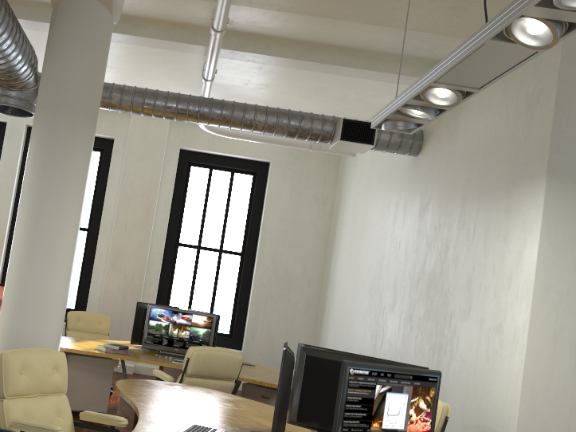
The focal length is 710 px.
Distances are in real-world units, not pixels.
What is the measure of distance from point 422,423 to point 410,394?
0.20 m

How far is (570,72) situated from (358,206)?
208 inches

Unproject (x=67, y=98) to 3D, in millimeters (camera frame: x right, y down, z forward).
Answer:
(-1728, -937, 5404)

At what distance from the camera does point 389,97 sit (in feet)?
32.1

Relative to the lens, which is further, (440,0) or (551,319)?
(440,0)

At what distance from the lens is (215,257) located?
19971 millimetres

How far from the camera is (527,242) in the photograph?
576cm

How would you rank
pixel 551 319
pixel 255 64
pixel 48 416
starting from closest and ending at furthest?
pixel 48 416 < pixel 551 319 < pixel 255 64

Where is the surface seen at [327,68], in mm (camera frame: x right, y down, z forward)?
(431, -1695, 8429)

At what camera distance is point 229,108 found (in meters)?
8.18

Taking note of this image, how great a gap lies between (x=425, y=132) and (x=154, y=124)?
510 centimetres

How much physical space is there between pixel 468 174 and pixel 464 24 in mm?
1388

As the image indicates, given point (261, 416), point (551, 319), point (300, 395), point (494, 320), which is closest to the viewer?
point (300, 395)

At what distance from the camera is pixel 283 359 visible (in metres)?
3.68

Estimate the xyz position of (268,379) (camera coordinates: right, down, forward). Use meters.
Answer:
(-0.20, 1.69, 7.35)

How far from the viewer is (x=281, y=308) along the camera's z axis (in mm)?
12196

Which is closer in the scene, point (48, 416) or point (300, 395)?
point (48, 416)

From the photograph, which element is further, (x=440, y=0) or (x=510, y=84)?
(x=510, y=84)

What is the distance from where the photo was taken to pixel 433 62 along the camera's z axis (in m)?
8.37

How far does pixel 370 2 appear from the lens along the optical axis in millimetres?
6250

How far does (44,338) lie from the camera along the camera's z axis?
5.23 m

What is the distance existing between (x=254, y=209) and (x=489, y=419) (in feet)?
23.5

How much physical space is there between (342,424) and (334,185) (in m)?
9.16
